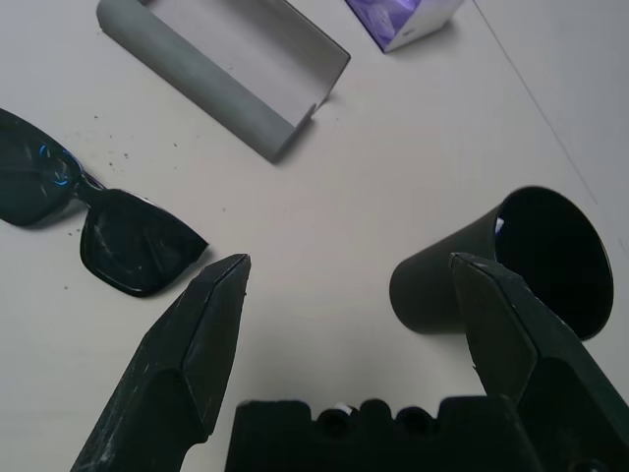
> depth of the spot at [119, 368]
Answer in mm. No need to be exact.
Approximately 207 mm
> Which is farther out, the spot at [311, 245] or the spot at [147, 404]?
The spot at [311, 245]
> The spot at [17, 212] vs the spot at [245, 91], which is nearer the lens?
The spot at [17, 212]
> Camera-to-spot at [367, 269] range? Answer in mm. No need to be exact.
Approximately 284 mm
> The spot at [245, 133] is how far from the camera? Answer in mm. No need to be exact.
Approximately 272 mm
